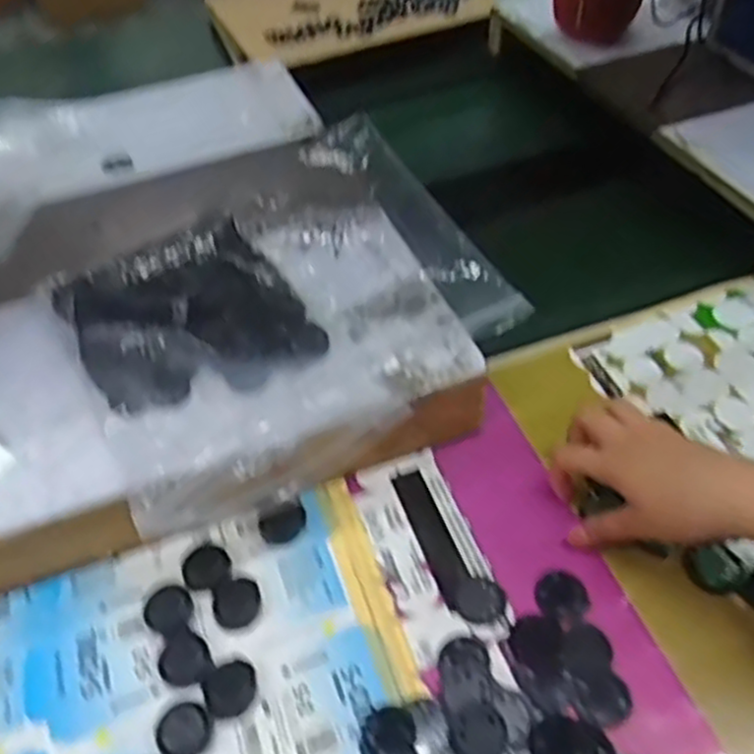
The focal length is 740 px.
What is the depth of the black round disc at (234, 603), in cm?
44.9
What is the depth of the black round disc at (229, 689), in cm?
41.2
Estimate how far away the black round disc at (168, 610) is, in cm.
44.7
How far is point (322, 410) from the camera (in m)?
0.510
